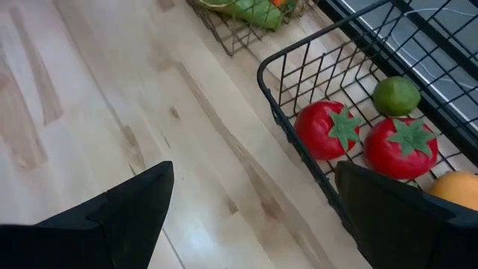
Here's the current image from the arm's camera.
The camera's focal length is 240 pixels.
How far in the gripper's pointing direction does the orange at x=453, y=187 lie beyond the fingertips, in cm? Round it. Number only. 11
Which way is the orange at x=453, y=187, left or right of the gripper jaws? right
